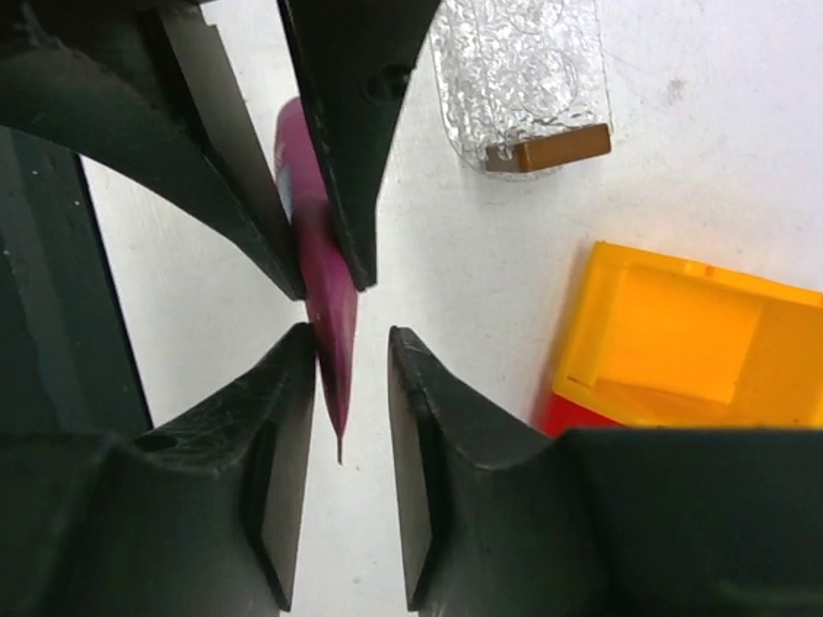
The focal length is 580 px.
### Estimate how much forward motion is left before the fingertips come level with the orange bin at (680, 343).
approx. 6.7 in

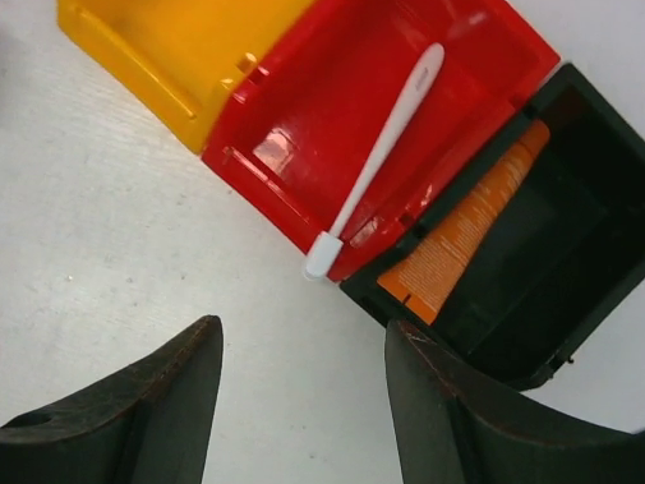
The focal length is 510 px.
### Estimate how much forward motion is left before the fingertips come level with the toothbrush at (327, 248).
approx. 4.4 in

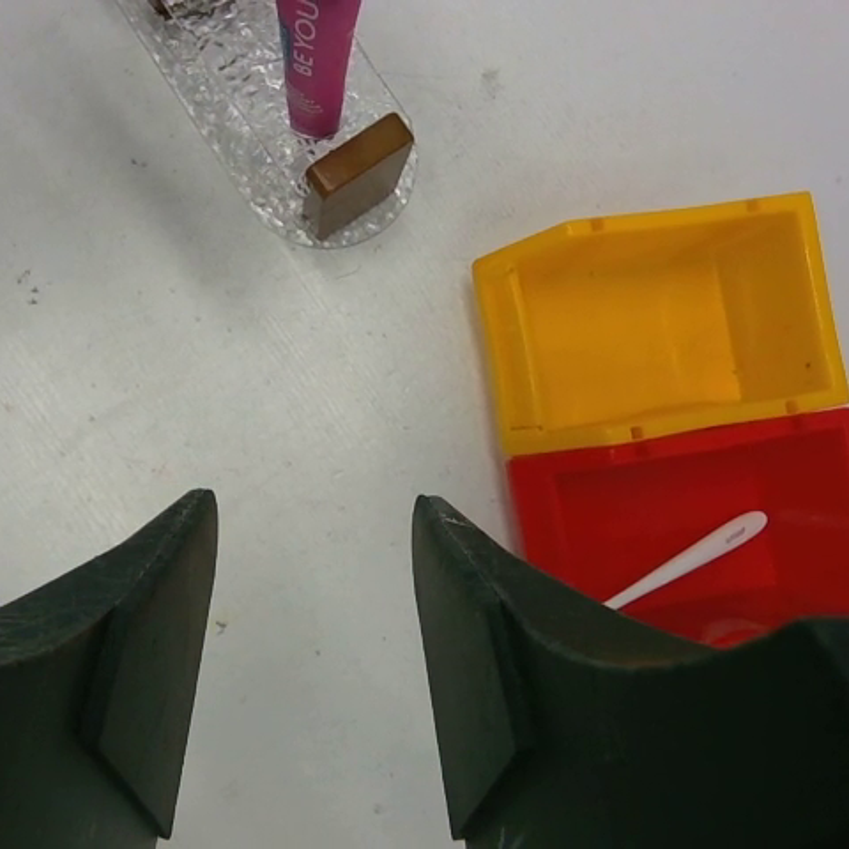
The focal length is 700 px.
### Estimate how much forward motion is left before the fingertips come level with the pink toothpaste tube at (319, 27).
approx. 9.3 in

